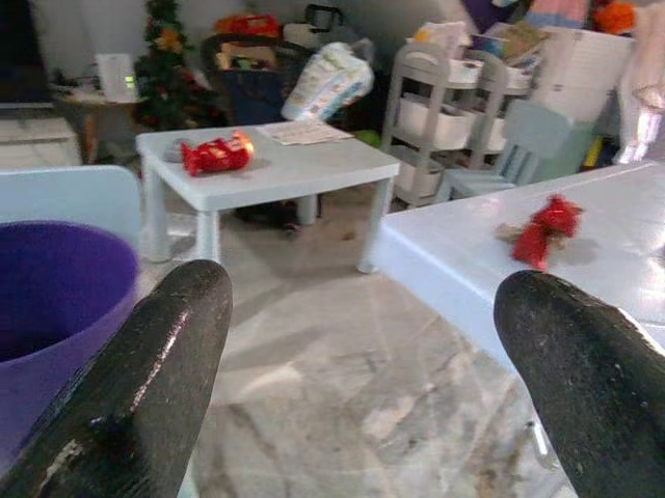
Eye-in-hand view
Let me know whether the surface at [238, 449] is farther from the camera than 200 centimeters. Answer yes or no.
No.
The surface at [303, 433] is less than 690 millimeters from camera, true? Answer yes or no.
No.
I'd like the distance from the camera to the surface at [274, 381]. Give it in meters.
About 1.095 meters.
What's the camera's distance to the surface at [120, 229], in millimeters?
About 688 millimeters.
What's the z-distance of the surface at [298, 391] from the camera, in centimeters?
About 107.8 centimeters.
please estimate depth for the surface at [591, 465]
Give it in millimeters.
About 70 millimeters.
